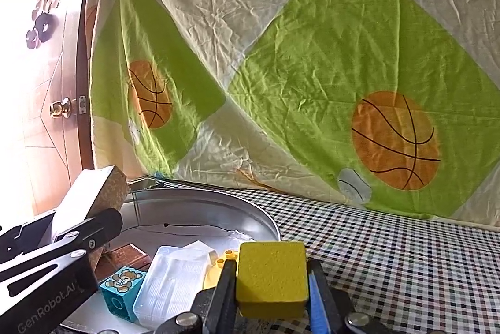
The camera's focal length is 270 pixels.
### Please work out how wide the yellow block at (272,279) is.
That'd be about 2.8cm.

### How far from the camera would you say the green basketball-print sheet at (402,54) is?
33.5cm from the camera.

### What depth does the camera see the blue bear brick at (120,289) at?
That's 19.6cm.

